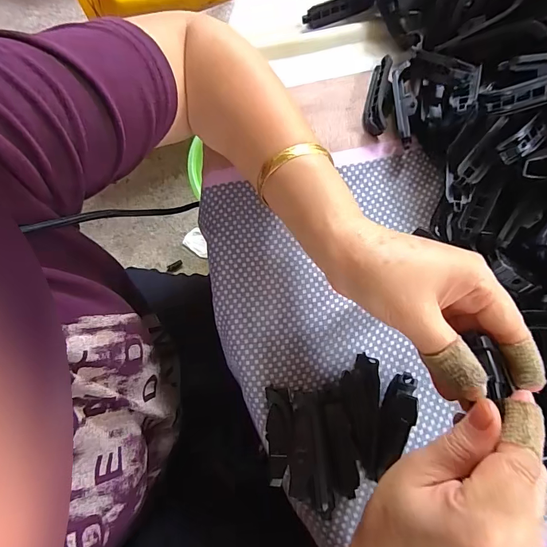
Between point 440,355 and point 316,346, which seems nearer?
point 440,355

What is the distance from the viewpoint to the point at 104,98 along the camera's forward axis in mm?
222

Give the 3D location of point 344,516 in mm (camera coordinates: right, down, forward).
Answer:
(49, 167, 257)

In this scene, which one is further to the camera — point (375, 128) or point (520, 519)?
point (375, 128)

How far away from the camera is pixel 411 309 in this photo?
188mm

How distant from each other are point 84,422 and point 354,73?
35.0 cm

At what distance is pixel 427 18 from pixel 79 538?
468 millimetres

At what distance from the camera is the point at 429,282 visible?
0.615 ft

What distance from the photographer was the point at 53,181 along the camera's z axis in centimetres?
21.8

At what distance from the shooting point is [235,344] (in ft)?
0.935

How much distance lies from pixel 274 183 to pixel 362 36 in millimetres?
206

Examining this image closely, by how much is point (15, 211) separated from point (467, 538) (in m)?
0.265

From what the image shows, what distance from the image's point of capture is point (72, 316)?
0.788 feet

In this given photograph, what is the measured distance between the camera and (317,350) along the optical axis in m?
0.279

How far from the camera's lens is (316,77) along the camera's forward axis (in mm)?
334

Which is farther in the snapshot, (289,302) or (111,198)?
(111,198)

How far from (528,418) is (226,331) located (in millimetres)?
194

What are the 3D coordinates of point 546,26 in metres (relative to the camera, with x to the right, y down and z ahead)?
(0.191, -0.172, 0.261)

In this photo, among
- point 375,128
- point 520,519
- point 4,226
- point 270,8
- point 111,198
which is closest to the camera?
point 520,519

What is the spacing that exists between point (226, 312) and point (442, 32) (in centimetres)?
29.5

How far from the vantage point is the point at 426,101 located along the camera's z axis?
30.3 centimetres

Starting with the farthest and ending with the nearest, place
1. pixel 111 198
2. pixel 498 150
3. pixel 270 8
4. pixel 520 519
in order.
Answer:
pixel 111 198 > pixel 270 8 > pixel 498 150 > pixel 520 519

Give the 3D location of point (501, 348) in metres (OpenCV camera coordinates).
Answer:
(0.123, 0.041, 0.202)
